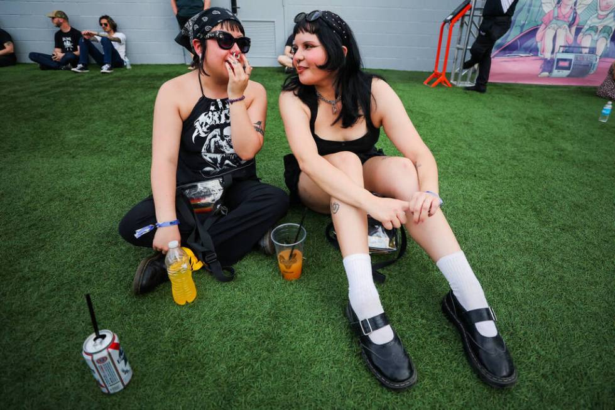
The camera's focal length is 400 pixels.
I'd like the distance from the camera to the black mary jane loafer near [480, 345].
938 mm

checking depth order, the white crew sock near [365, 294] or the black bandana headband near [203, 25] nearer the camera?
The white crew sock

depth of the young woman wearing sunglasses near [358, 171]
1155 mm

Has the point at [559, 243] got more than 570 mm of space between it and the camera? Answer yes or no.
Yes

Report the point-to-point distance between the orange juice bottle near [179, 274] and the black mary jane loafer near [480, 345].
772 mm

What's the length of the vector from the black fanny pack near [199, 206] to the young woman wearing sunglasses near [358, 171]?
523 mm

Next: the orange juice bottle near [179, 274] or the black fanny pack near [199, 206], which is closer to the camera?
The orange juice bottle

